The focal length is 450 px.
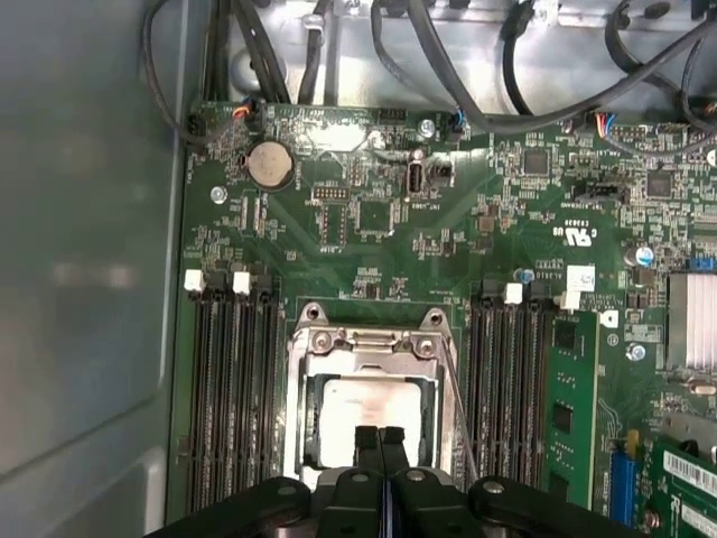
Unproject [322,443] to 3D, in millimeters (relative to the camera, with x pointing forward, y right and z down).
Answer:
(193, -15, 74)

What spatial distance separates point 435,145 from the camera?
0.675ft

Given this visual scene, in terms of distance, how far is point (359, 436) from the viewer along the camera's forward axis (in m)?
0.15

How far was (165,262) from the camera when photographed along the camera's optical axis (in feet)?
0.64

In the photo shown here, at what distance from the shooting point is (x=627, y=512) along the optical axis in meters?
0.19

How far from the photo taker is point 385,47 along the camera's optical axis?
0.22 m

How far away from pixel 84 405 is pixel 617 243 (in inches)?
8.83

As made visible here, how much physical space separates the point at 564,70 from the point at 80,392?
0.25 m

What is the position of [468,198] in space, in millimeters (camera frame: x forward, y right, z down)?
(205, 52, -35)

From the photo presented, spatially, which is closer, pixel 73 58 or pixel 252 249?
pixel 73 58

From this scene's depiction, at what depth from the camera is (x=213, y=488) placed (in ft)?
0.65

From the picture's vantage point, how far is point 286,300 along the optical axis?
0.20m

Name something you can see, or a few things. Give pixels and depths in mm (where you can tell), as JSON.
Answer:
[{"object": "silver cpu cover", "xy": [364, 343], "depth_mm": 196}, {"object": "thin wire lever", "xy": [458, 398]}]

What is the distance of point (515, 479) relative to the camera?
0.20m

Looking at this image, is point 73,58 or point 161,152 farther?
point 161,152

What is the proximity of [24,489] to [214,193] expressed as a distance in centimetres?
13.0

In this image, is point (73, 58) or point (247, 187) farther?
point (247, 187)

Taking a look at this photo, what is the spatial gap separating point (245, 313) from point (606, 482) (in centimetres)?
18.1
